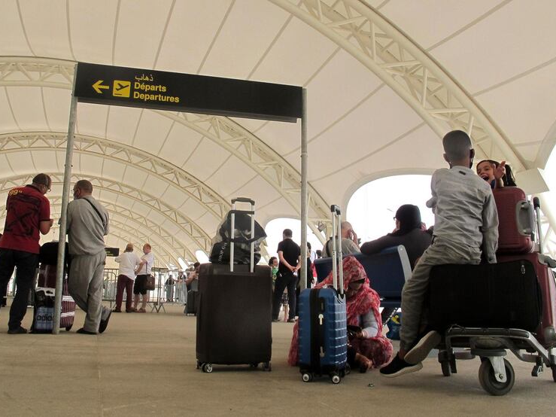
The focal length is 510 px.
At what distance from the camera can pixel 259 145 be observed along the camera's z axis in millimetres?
19806

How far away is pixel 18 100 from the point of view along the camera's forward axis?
818 inches

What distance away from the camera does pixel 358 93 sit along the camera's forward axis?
45.5 ft

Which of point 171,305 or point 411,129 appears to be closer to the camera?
point 411,129

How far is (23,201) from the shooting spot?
18.7 feet

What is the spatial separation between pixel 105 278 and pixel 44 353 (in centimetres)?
1899

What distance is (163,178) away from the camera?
26.0 meters

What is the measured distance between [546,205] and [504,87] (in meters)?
2.85

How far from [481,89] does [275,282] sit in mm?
5980

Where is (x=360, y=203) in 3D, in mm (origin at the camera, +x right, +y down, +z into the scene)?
(3298, -196, 20460)

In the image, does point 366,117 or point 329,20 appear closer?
point 329,20

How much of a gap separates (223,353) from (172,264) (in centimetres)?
4899

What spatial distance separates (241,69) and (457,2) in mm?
6929

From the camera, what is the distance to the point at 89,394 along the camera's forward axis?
8.30ft

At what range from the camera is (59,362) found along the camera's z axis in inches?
144

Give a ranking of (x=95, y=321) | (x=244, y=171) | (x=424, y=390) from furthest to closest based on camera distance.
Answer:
(x=244, y=171), (x=95, y=321), (x=424, y=390)

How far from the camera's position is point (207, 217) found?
1273 inches

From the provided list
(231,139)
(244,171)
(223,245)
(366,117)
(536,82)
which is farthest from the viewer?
(244,171)

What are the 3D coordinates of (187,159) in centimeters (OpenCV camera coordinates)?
(-436, -238, 2466)

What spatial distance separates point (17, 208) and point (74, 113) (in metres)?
1.43

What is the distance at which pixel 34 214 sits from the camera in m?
5.71

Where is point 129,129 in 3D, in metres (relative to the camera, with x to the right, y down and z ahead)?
(-6.74, -3.59, 23.10)
